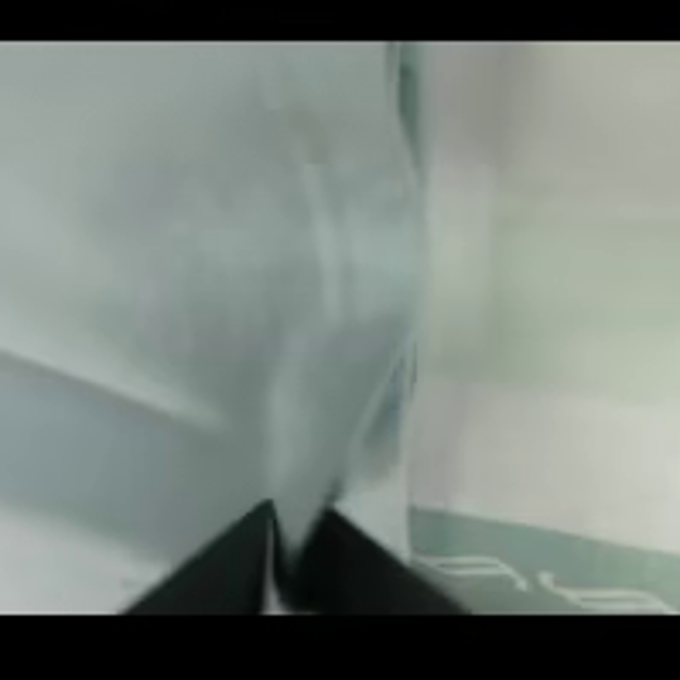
How much further from the lens than pixel (422, 63) is pixel (456, 572) in centimetres?
Answer:
approximately 8.0 cm
Let me know the depth of pixel (432, 189). [centimetres]
Answer:
approximately 16.2 cm
Straight-line distance, pixel (452, 216) to pixel (456, 572) in centimetres?
Answer:
approximately 11.3 cm
Which object lies further away from the lens, pixel (538, 558) or pixel (452, 216)?
Answer:
pixel (538, 558)
Depth reading at pixel (650, 568) in centimetres?
Answer:
approximately 20.9 cm
What depth would a depth sensor at the camera report for pixel (432, 425) in centimetres?
Answer:
approximately 19.9 cm
Give an estimate of the distance between pixel (538, 558) and pixel (422, 63). [centimetres]
Answer:
approximately 13.7 cm
